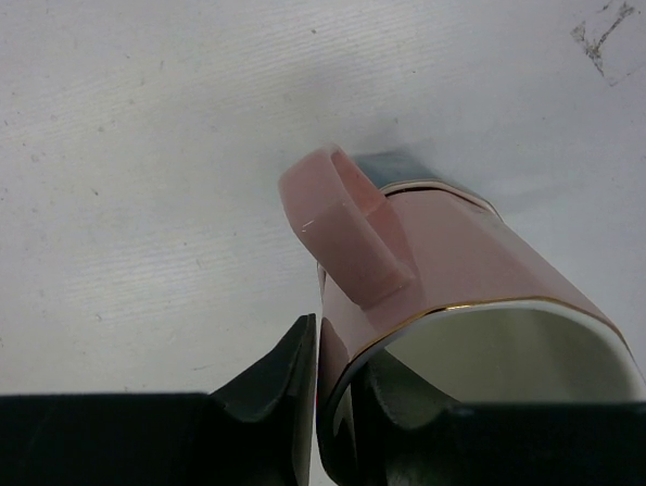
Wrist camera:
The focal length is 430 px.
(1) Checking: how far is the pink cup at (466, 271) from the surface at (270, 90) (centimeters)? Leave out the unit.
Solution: 19.2
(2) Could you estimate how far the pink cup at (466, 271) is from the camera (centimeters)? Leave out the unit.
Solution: 10.6
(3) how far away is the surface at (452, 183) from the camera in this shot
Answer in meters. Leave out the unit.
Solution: 0.278
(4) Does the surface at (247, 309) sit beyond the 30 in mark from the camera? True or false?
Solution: false
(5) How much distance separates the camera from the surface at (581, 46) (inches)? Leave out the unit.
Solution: 9.8
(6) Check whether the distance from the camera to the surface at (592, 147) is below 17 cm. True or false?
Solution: false
